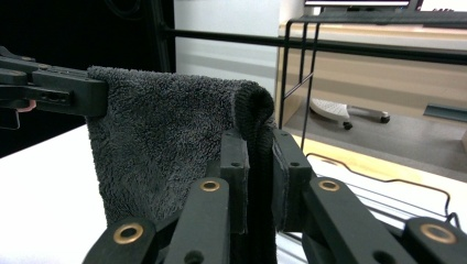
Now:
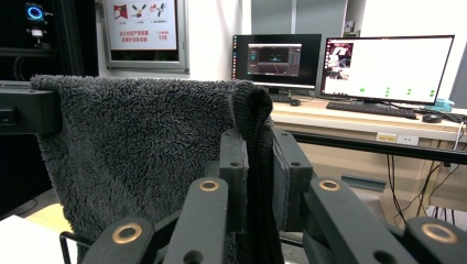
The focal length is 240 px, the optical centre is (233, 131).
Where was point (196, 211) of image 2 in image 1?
on the gripper
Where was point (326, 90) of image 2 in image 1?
[423, 7]
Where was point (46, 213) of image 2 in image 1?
hidden
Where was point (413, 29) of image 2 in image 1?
out of view
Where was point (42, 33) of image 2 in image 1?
out of view
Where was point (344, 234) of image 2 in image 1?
on the gripper
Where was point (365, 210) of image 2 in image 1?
on the gripper
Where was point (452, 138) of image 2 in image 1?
out of view
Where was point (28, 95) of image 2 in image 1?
moved
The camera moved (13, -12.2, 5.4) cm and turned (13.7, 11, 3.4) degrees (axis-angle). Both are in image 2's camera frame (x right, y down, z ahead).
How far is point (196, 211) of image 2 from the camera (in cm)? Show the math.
In image 1: it moves with the camera, so can't triangulate
Estimated depth ≈ 5.6 cm
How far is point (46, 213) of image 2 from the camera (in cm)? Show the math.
In image 1: hidden, so can't triangulate
Estimated depth ≈ 63.1 cm
